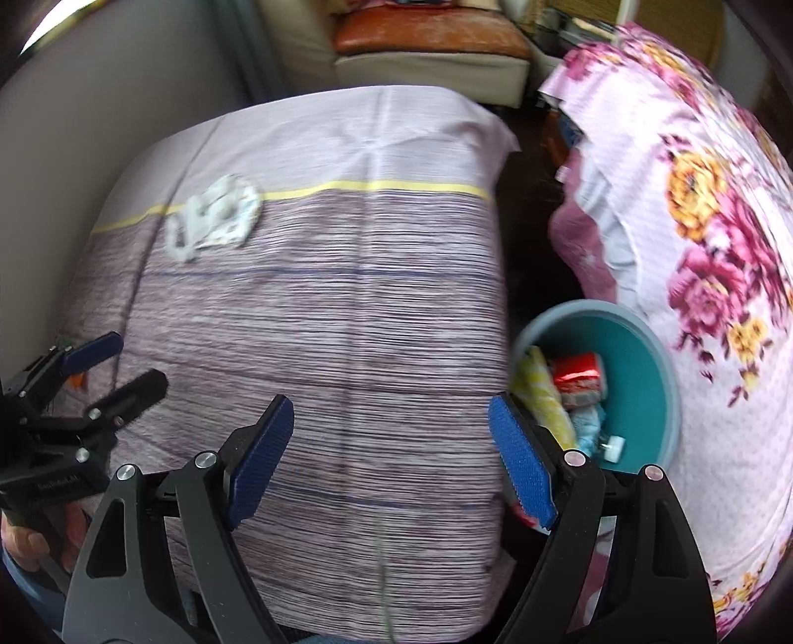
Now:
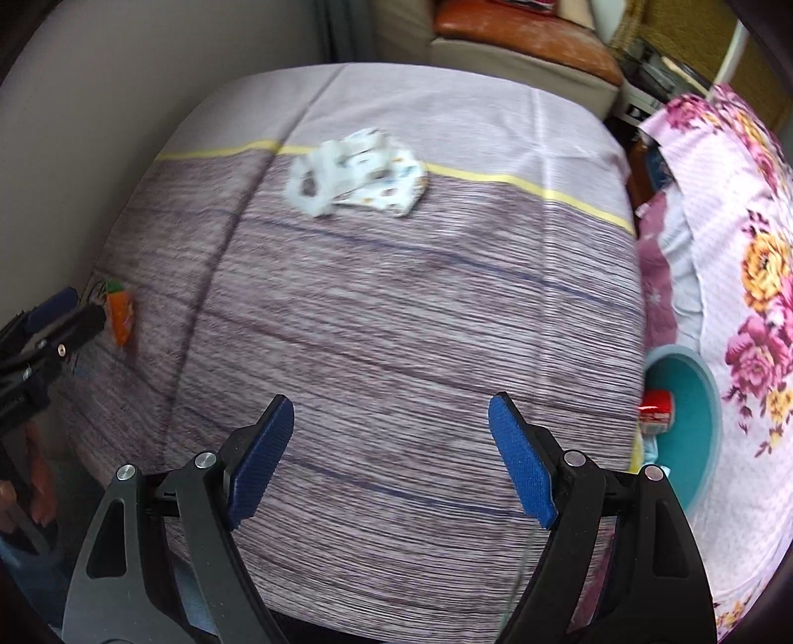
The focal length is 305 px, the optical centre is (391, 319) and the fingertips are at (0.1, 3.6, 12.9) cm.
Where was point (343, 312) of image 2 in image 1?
[200, 334]
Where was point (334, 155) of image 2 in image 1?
[196, 208]
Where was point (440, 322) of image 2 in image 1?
[265, 328]
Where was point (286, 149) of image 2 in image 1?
[171, 209]
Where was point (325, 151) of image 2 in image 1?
[190, 206]
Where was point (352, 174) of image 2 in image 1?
[207, 221]
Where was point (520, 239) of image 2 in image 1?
[336, 237]
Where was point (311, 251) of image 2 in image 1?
[182, 291]
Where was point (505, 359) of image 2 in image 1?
[318, 351]
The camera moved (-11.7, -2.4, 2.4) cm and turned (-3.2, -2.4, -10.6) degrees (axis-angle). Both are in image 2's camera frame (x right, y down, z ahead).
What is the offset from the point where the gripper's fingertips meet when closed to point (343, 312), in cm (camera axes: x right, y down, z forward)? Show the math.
Same point in image 1: (200, 334)
Lens distortion: too large to triangulate
Depth by eye ≈ 20.2 cm
Right of the camera = (x − centre x) × depth ÷ focal length = (343 − 391) × 20.2 ÷ 305 = -3.2 cm
Down from the camera = (y − centre y) × depth ÷ focal length = (312 − 319) × 20.2 ÷ 305 = -0.5 cm
Offset = (right, down, depth) − fingertips = (-3.2, -0.5, 20.2) − (0.1, 3.6, 12.9) = (-3.3, -4.1, 7.3) cm
Between the fingers? no
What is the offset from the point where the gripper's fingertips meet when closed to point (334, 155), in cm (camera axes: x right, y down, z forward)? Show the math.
Same point in image 1: (196, 208)
Lens distortion: too large to triangulate
Depth by eye ≈ 23.1 cm
Right of the camera ≈ -4.9 cm
Down from the camera ≈ -14.0 cm
Offset = (right, down, depth) − fingertips = (-4.9, -14.0, 23.1) − (0.1, 3.6, 12.9) = (-5.0, -17.6, 10.2) cm
Between the fingers? no
